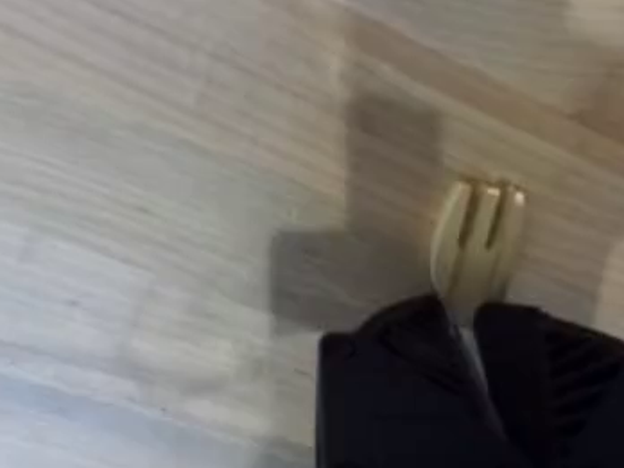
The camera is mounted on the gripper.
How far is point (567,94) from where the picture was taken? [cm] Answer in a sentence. Point (567,94) lies at roughly 19 cm from the camera.
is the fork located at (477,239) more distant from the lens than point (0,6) yes
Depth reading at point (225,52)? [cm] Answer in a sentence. From the lens, point (225,52) is about 18 cm away.
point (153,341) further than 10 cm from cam yes
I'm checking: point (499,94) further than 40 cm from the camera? no
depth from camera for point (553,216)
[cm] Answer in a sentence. In this image, the depth of point (553,216) is roughly 20 cm.
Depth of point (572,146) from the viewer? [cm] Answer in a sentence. Measured from the camera, point (572,146) is 19 cm away.
